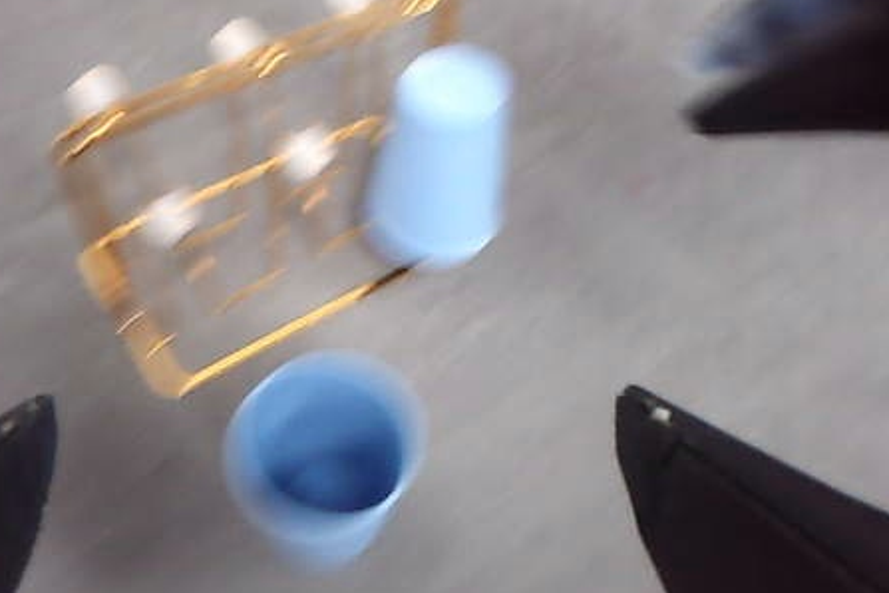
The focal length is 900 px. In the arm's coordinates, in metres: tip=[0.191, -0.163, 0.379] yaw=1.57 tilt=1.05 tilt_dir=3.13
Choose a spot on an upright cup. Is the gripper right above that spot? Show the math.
Upright cup: at (325, 454)
Where the gripper would land: below the image
Error right in the image ≈ 0.000 m
Error up in the image ≈ 0.159 m
Image right, in the arm's axes = (cos(yaw), sin(yaw)) = (cos(1.57), sin(1.57)) = (0.001, 1.000)
Image up, in the arm's axes = (-sin(yaw), cos(yaw)) = (-1.000, 0.001)
Move = error right × image right + error up × image up = 0.000 × (0.001, 1.000) + 0.159 × (-1.000, 0.001) = (-0.159, 0.000) m
Goal = tip + move = (0.191, -0.163) + (-0.159, 0.000) = (0.032, -0.163) m
Distance to move = √((-0.159)² + 0.000²) = 0.159 m
Lined up (within 0.02 m)? 0.159 ≥ 0.02, so no
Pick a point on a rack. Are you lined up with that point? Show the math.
Rack: at (156, 106)
Where the gripper would land: below the image
Error right in the image ≈ -0.092 m
Error up in the image ≈ 0.298 m
Image right, in the arm's axes = (cos(yaw), sin(yaw)) = (cos(1.57), sin(1.57)) = (0.001, 1.000)
Image up, in the arm's axes = (-sin(yaw), cos(yaw)) = (-1.000, 0.001)
Move = error right × image right + error up × image up = -0.092 × (0.001, 1.000) + 0.298 × (-1.000, 0.001) = (-0.298, -0.092) m
Goal = tip + move = (0.191, -0.163) + (-0.298, -0.092) = (-0.107, -0.255) m
Distance to move = √((-0.298)² + (-0.092)²) = 0.312 m
Lined up (within 0.02 m)? 0.312 ≥ 0.02, so no
